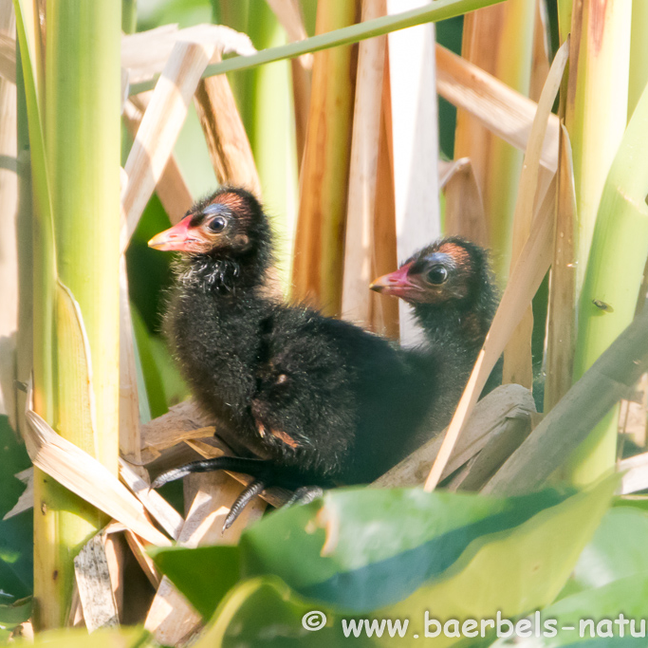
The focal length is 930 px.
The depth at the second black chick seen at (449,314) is 31 cm.
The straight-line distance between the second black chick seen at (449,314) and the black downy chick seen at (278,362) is 8 cm.
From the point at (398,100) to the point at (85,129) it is 11 cm.
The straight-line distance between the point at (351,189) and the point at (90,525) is 12 cm.
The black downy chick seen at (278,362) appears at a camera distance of 25 cm.
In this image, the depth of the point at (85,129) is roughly 16 cm.
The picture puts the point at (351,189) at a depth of 25 cm.
